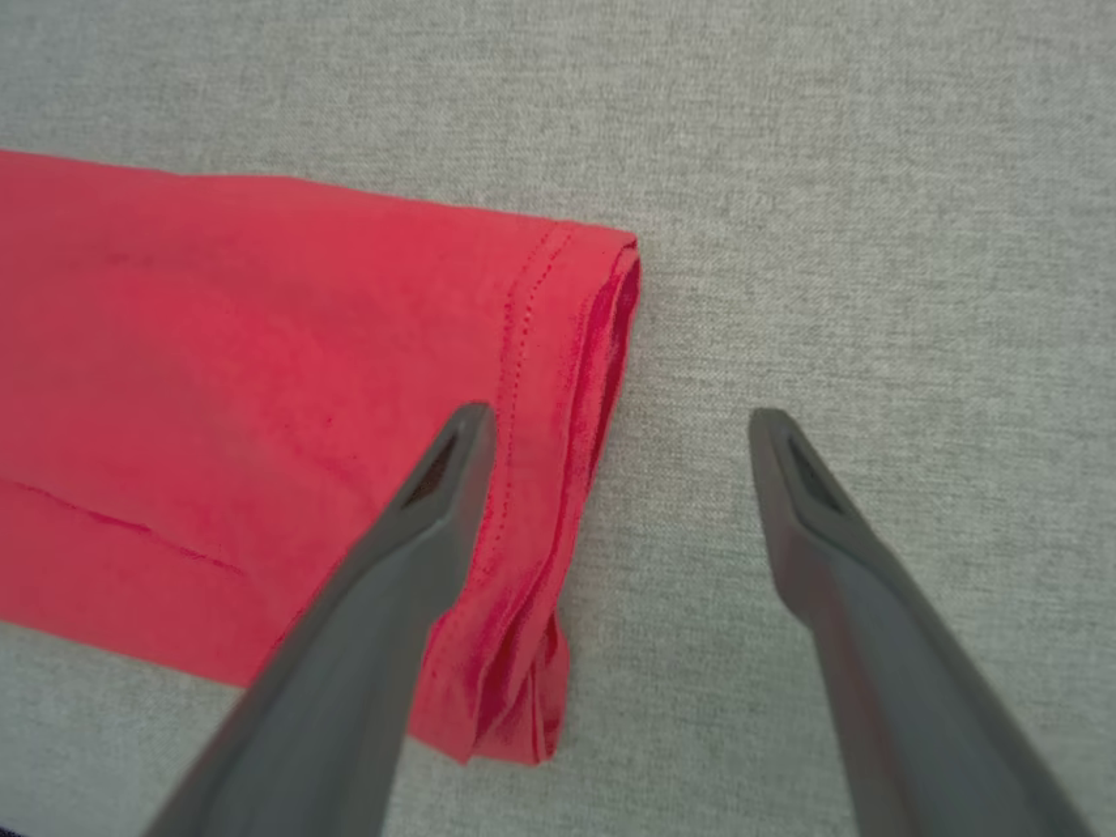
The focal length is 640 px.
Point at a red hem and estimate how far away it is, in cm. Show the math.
Pixel: (546, 419)
Edge pixels: (481, 754), (584, 240)
Span in pixels = √((584 - 481)² + (754 - 240)²) = 524 px
Physical span ≈ 11.5 cm
Distance = focal length · physical span / span in pixels = 640 · 11.5 / 524 = 14.0 cm
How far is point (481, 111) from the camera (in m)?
0.165
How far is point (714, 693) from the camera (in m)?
0.141
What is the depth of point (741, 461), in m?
0.144
